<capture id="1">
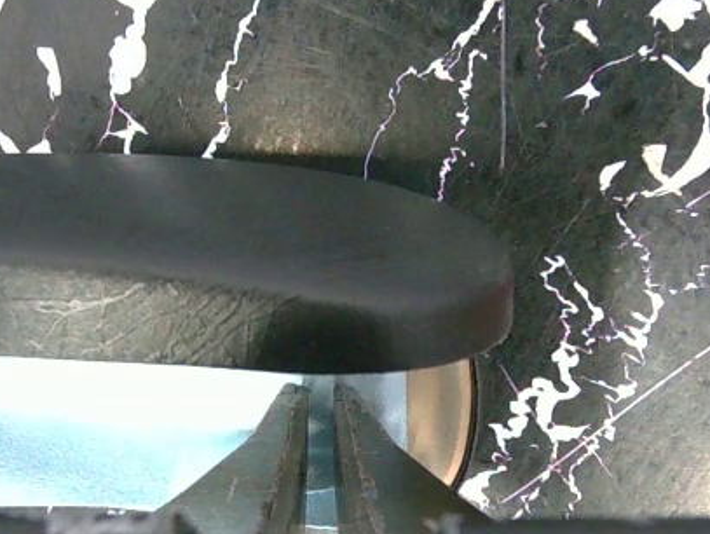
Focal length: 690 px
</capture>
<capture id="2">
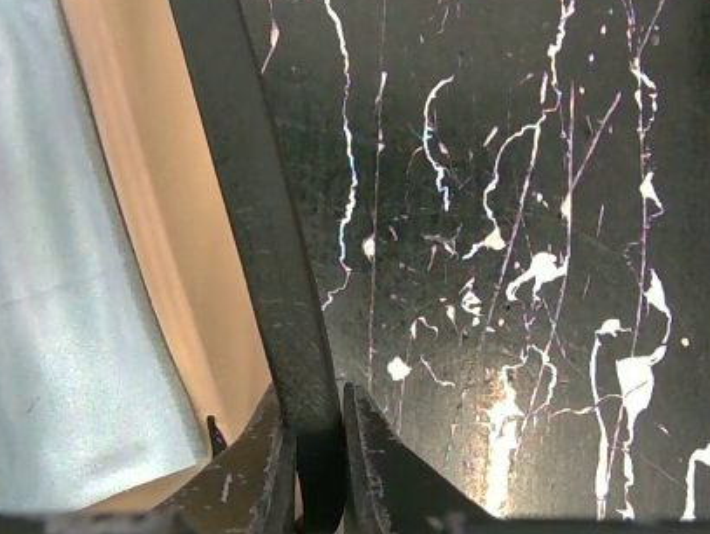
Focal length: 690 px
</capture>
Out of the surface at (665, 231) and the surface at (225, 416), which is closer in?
The surface at (225, 416)
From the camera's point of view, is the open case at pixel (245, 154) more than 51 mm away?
Yes
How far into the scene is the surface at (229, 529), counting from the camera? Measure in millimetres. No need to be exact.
73 mm
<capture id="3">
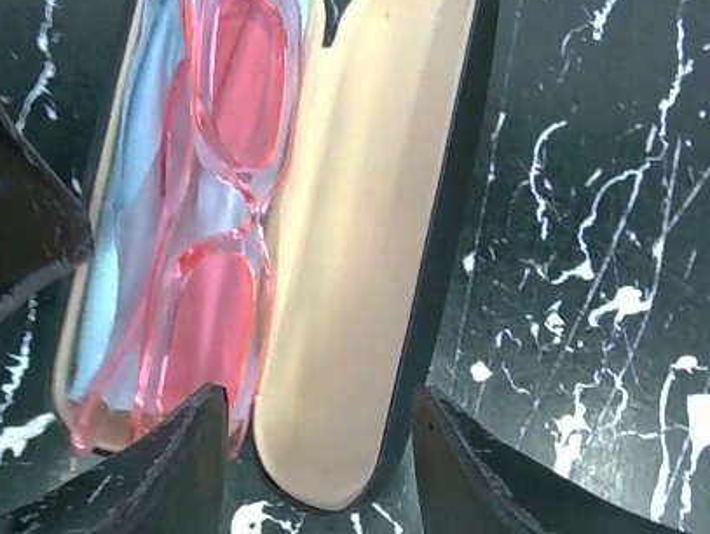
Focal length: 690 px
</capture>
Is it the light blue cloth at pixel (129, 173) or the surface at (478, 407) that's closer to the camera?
The light blue cloth at pixel (129, 173)
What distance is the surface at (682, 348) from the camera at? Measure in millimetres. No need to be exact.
235 mm
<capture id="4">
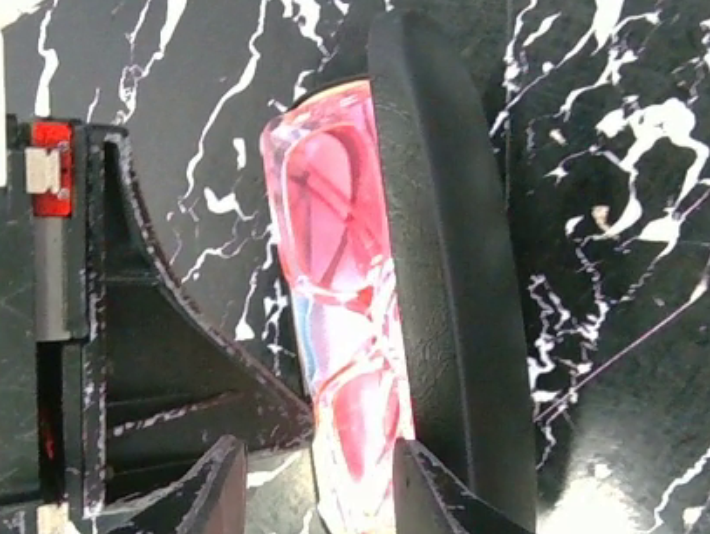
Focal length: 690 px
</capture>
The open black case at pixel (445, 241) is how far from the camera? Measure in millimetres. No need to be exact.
150 mm
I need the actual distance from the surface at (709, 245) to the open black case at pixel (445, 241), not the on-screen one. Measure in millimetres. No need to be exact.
89 mm
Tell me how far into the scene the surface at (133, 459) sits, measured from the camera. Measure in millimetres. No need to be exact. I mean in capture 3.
99 mm
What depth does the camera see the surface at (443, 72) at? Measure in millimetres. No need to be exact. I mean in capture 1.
138 mm
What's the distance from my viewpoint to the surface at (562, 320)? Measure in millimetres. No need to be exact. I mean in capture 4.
211 mm
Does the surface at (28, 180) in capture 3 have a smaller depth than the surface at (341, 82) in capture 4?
Yes
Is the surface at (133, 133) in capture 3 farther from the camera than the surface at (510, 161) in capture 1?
Yes
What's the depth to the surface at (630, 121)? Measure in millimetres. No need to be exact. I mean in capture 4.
198 mm
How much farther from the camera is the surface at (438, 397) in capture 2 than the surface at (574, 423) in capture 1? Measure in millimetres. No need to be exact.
58 mm
